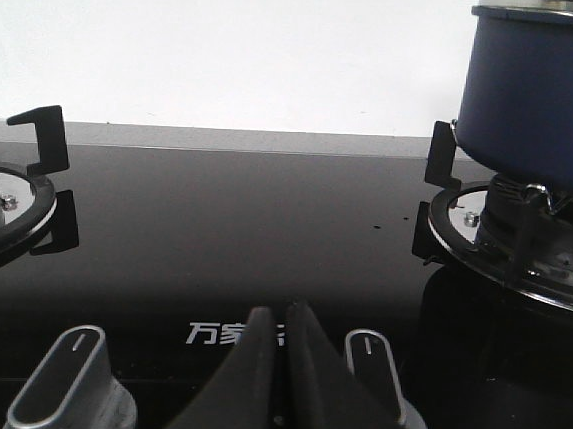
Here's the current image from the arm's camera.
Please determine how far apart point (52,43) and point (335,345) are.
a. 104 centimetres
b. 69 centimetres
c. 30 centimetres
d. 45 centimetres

d

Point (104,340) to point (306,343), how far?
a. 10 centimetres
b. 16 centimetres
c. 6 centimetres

a

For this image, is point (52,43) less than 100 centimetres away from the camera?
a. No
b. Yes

b

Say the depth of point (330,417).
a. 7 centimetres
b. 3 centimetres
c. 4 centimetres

a

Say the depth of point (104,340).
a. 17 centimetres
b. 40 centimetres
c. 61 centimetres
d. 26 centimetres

a

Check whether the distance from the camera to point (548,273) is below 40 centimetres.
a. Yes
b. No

a

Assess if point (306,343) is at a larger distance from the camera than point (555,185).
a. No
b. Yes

a

